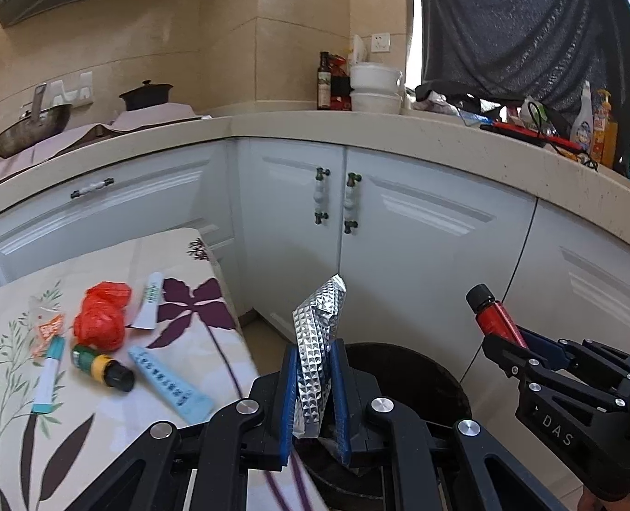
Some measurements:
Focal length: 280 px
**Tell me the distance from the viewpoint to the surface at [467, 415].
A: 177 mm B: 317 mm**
B

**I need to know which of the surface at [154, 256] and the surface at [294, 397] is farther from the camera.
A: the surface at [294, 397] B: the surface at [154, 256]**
B

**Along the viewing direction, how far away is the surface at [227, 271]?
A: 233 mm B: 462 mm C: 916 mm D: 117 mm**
C

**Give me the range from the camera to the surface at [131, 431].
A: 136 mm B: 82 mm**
A

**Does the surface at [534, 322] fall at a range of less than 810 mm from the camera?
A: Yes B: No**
A

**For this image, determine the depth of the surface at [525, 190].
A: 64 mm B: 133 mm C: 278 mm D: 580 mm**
C

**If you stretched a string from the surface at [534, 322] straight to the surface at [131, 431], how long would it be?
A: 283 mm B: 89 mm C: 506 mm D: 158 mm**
C

